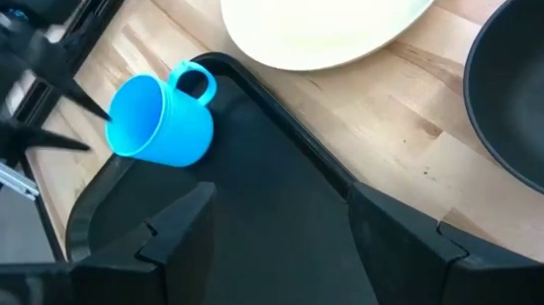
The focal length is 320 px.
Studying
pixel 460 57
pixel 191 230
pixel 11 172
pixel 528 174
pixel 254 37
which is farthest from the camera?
pixel 11 172

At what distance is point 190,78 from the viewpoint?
1.313 feet

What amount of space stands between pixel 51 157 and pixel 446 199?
0.590 m

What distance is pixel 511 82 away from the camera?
23.9 cm

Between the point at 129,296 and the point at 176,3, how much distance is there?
0.502 metres

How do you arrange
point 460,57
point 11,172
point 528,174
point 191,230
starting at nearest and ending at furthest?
point 191,230
point 528,174
point 460,57
point 11,172

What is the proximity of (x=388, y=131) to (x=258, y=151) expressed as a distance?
0.454 feet

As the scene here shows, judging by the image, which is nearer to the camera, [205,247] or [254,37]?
[205,247]

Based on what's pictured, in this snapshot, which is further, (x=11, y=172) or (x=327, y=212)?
(x=11, y=172)

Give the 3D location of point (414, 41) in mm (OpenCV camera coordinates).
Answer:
(133, -104, 302)

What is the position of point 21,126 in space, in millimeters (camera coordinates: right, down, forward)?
(-208, -21, 256)

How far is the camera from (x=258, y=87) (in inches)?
14.22

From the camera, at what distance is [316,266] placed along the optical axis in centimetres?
31.6

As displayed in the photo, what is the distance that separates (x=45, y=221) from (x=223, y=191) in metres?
0.351

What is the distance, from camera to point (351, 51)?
0.320 m

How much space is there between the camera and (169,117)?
0.309m

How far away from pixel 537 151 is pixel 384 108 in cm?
12.3

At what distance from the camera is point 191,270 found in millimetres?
77

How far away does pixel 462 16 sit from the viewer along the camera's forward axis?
0.931 ft

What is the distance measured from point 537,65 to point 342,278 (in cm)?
23.1

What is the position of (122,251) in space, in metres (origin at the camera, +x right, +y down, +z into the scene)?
(-0.030, 0.020, 0.063)

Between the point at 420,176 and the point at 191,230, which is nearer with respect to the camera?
the point at 191,230

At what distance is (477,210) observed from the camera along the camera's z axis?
27.1 centimetres
